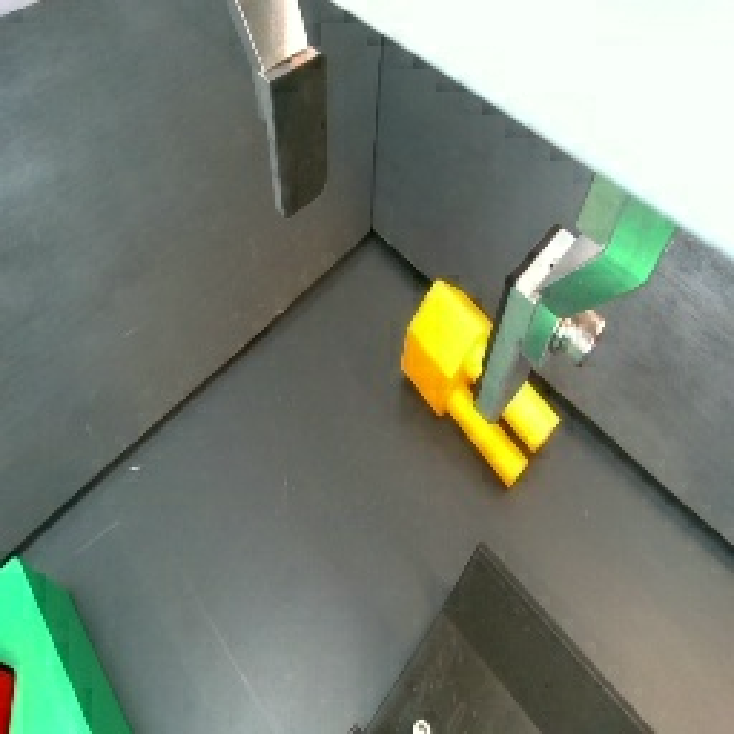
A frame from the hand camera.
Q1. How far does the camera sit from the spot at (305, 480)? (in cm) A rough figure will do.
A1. ~31 cm

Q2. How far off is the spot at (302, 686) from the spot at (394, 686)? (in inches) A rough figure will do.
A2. ~2 in

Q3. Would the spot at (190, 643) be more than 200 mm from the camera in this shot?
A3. yes

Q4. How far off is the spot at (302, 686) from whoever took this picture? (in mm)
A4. ~253 mm

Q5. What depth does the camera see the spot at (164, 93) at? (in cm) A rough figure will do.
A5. ~31 cm

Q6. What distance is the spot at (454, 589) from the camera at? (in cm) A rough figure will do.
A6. ~26 cm

